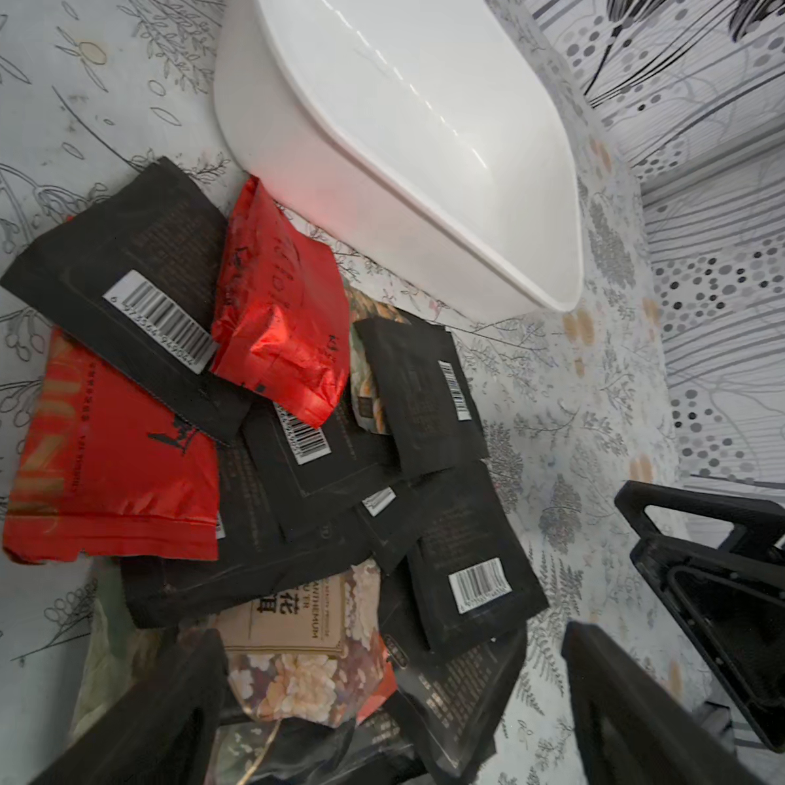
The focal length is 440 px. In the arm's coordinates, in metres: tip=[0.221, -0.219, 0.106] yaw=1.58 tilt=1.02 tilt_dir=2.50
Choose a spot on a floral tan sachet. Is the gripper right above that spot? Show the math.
Floral tan sachet: at (294, 653)
Going straight down, the gripper lands at: (235, 608)
Error right in the picture ≈ 0.020 m
Error up in the picture ≈ -0.014 m
Picture right, in the arm's axes = (cos(yaw), sin(yaw)) = (cos(1.58), sin(1.58)) = (-0.009, 1.000)
Picture up, in the arm's axes = (-sin(yaw), cos(yaw)) = (-1.000, -0.009)
Move = error right · picture right + error up · picture up = 0.020 · (-0.009, 1.000) + (-0.014) · (-1.000, -0.009) = (0.014, 0.020) m
Goal = tip + move = (0.221, -0.219) + (0.014, 0.020) = (0.235, -0.199) m
Length of the move = √(0.014² + 0.020²) = 0.024 m
Lined up (within 0.02 m)? 0.024 ≥ 0.02, so no
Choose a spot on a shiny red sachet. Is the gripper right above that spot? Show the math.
Shiny red sachet: at (280, 319)
Going straight down, the gripper lands at: (235, 608)
Error right in the picture ≈ 0.002 m
Error up in the picture ≈ 0.092 m
Picture right, in the arm's axes = (cos(yaw), sin(yaw)) = (cos(1.58), sin(1.58)) = (-0.009, 1.000)
Picture up, in the arm's axes = (-sin(yaw), cos(yaw)) = (-1.000, -0.009)
Move = error right · picture right + error up · picture up = 0.002 · (-0.009, 1.000) + 0.092 · (-1.000, -0.009) = (-0.092, 0.001) m
Goal = tip + move = (0.221, -0.219) + (-0.092, 0.001) = (0.129, -0.218) m
Length of the move = √((-0.092)² + 0.001²) = 0.092 m
Lined up (within 0.02 m)? 0.092 ≥ 0.02, so no
